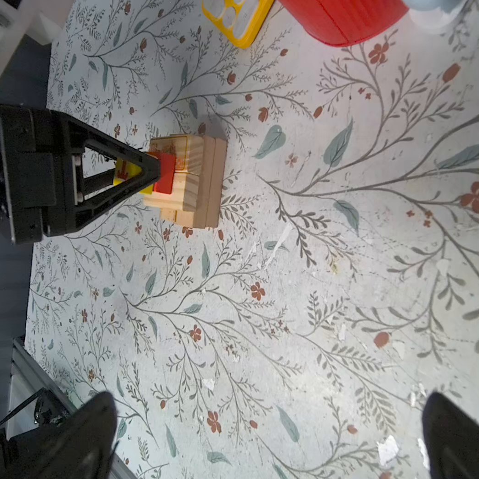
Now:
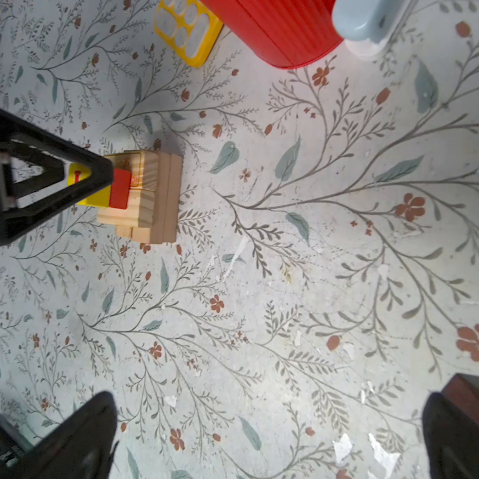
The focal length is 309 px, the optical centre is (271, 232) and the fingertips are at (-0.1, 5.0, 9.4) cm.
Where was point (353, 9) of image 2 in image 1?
out of view
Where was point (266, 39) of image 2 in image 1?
[322, 14]
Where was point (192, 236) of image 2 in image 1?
[235, 222]
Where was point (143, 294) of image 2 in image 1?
[184, 277]
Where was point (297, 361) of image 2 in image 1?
[340, 356]
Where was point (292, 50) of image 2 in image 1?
[349, 26]
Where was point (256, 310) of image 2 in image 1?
[299, 300]
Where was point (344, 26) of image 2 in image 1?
out of view
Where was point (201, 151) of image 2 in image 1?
[246, 136]
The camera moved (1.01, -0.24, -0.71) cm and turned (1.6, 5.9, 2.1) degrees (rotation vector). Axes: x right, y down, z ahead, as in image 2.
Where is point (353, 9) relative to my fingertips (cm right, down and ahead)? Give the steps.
Same point in image 1: out of view, so can't triangulate
Estimated depth: about 16.9 cm
Right of the camera: about 4.5 cm
Down from the camera: about -11.5 cm
Offset = (right, down, depth) - fingertips = (4.5, -11.5, 16.9) - (-0.1, 5.0, 9.4) = (4.6, -16.5, 7.5) cm
Is that point where the fingertips would close? no
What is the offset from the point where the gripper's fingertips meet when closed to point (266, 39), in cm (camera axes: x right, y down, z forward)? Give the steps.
Same point in image 1: (322, 14)
Lens distortion: small
Corrected for the turn = (322, 14) rotated by (-1.6, -5.9, -2.1) degrees = (282, 28)
Disparity in x = 282 - 266 = 16 px
Pixels from centre = 282 - 271 = 11 px
Depth = (focal length * move right - pixels from centre * move ahead) / disparity = (309 * 1.01 - 11 * (-0.71)) / 16 = (312.09 - (-7.81)) / 16 = 319.9 / 16 = 20.0 cm
Right of the camera: about -0.3 cm
Down from the camera: about -11.7 cm
Offset = (right, down, depth) - fingertips = (-0.3, -11.7, 20.0) - (-0.1, 5.0, 9.4) = (-0.2, -16.7, 10.6) cm
Is that point where the fingertips would close? no
